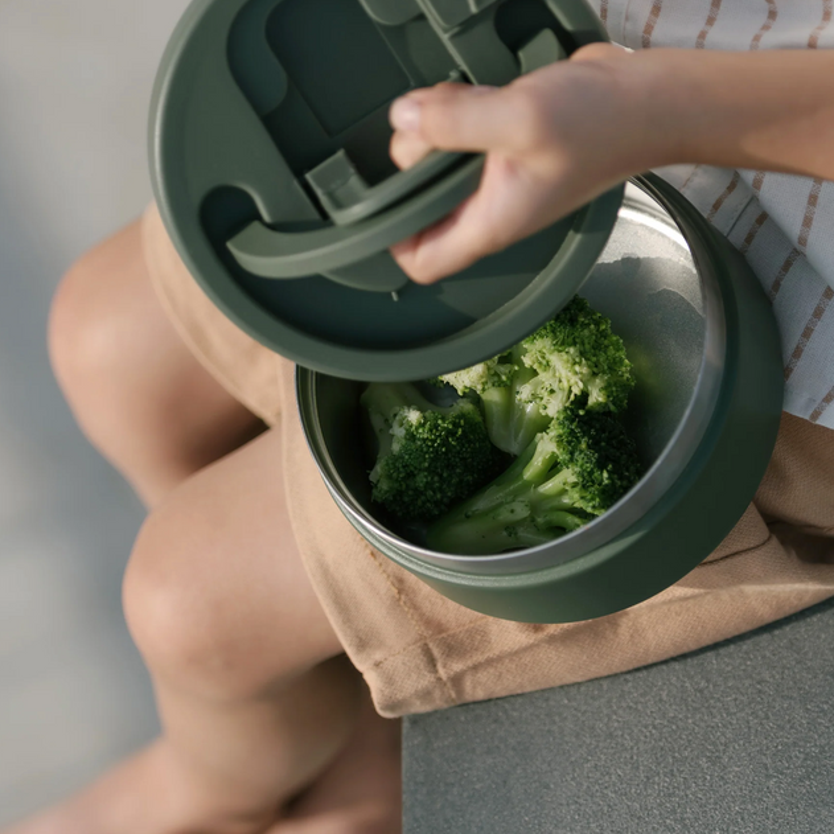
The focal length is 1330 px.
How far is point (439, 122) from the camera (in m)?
0.261
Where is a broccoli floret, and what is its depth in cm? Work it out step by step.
Pixel: (543, 488)
Edges: (440, 551), (628, 438)
Size in the image = √((628 − 440)² + (551 − 438)²) = 219 px
Real size ≈ 5.5 cm
Distance from the camera = focal length × real size ÷ size in the image = 1330 × 5.5 ÷ 219 = 33.4 cm
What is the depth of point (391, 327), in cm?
29.7
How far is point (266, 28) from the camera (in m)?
0.280
